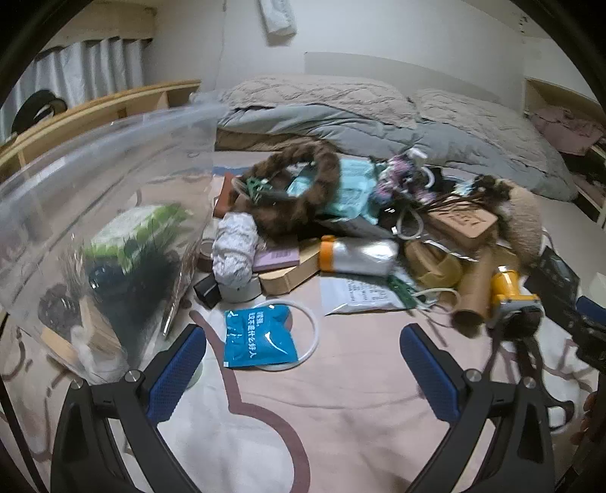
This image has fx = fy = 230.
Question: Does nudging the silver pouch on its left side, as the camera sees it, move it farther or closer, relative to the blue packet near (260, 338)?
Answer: farther

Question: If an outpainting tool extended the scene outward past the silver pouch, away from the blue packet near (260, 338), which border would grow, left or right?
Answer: right

